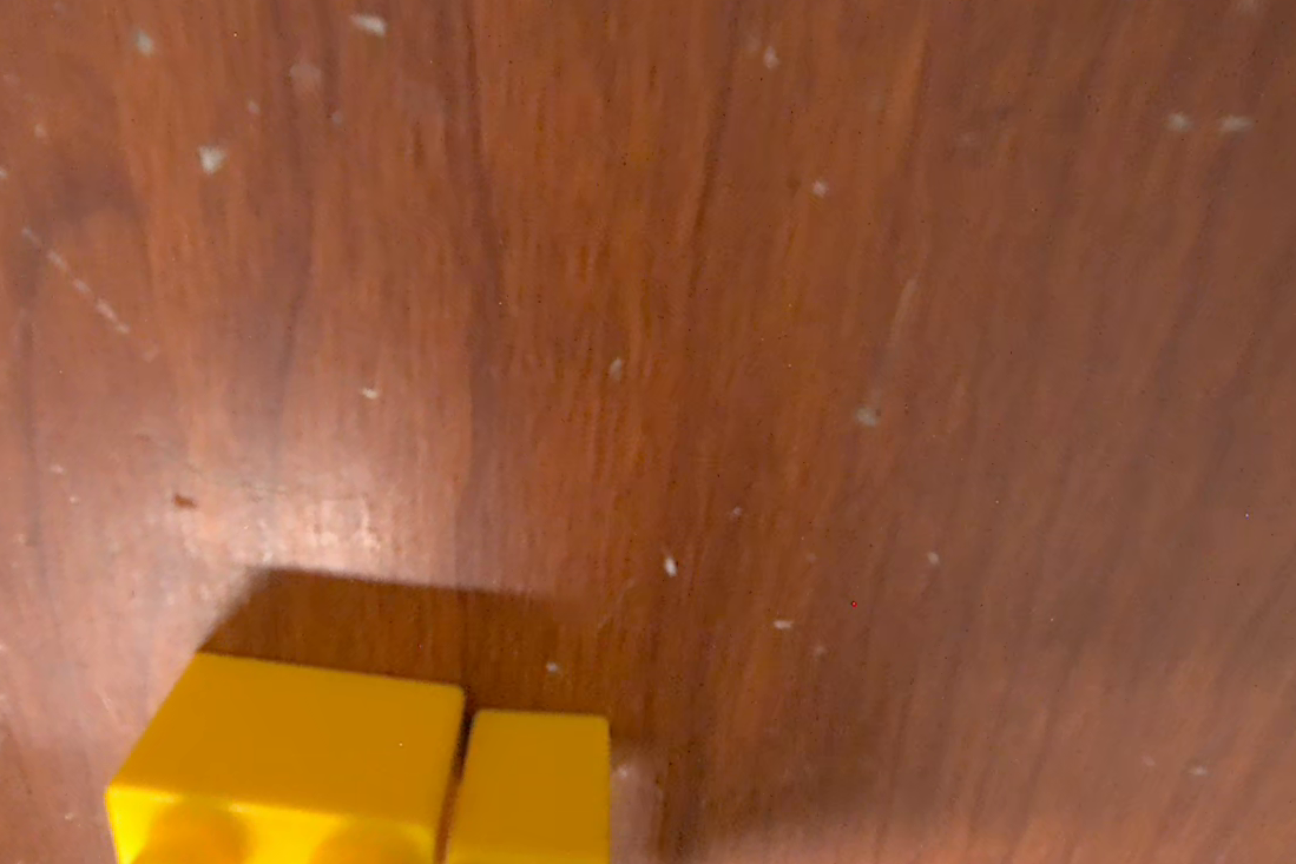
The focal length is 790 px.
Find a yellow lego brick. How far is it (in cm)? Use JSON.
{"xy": [275, 798], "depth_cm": 7.4}
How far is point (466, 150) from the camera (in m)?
0.066
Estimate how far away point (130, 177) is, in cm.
6.8
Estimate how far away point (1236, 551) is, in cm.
7.8
